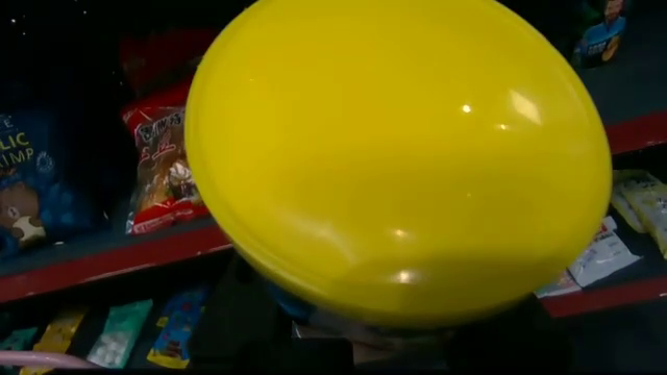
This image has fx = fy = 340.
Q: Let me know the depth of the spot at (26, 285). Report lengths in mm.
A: 569 mm
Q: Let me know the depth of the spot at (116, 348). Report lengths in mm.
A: 892 mm
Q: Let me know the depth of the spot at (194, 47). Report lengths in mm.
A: 628 mm
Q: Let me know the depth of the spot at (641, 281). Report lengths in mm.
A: 677 mm
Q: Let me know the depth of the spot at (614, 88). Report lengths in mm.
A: 485 mm
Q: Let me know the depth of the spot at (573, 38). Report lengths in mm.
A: 541 mm
